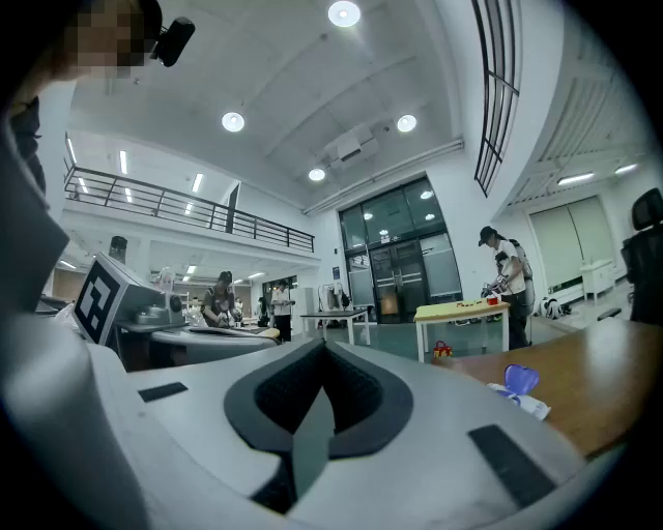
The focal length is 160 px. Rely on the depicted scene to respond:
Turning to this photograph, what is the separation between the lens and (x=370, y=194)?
16.141 feet

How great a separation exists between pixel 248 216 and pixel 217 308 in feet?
10.408

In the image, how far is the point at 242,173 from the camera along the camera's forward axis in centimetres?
396.5

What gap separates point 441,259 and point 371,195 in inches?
118.82

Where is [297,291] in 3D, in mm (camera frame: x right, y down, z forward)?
(-1194, 1098, 5956)

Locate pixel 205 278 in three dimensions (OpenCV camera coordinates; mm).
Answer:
(-4971, 644, 5391)

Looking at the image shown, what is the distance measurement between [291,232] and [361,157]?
3.339 metres

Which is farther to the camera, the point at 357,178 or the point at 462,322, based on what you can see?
the point at 357,178

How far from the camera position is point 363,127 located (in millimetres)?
3298

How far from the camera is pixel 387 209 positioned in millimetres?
4816

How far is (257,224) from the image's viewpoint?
427.8 centimetres

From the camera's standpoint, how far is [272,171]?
186.46 inches

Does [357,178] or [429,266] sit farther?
[357,178]

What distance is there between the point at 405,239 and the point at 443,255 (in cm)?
118.2

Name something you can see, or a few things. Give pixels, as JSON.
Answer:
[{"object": "pack", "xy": [522, 398]}, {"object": "tabletop", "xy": [601, 383]}]

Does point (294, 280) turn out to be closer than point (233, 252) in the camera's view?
No

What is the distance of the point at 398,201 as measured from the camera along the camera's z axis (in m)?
4.607

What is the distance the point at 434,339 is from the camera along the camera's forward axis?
8.232 feet
